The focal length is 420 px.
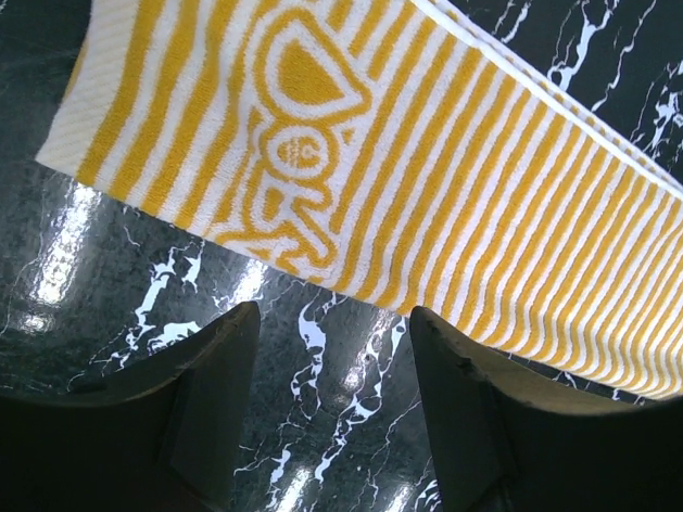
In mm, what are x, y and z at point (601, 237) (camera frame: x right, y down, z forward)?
(199, -15, 323)

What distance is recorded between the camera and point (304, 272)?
25.8 centimetres

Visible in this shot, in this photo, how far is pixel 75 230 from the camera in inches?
8.53

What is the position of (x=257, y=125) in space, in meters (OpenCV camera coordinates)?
(-0.044, -0.070, 0.225)

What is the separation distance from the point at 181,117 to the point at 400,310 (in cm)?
17.7

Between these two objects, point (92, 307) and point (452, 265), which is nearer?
point (92, 307)

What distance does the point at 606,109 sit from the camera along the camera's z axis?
29.5cm

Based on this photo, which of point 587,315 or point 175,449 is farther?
point 587,315

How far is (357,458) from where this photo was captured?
32.4cm

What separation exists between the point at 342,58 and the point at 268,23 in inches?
1.63

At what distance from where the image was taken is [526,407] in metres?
0.062

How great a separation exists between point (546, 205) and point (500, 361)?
0.241 m

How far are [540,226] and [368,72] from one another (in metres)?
0.165

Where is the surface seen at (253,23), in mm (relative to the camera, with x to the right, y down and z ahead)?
(-44, -116, 210)

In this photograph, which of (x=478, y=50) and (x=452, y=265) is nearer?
(x=478, y=50)

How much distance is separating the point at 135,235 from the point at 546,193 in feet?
0.873

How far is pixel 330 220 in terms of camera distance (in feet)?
0.828

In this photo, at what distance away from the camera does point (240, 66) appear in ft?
0.703

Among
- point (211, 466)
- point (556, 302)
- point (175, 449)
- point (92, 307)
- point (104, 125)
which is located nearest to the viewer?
point (175, 449)

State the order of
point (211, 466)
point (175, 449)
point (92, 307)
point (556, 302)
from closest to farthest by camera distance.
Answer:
point (175, 449), point (211, 466), point (92, 307), point (556, 302)

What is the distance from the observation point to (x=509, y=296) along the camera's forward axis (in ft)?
1.023

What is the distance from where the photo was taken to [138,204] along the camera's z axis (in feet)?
0.721

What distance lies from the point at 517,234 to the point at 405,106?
124 millimetres
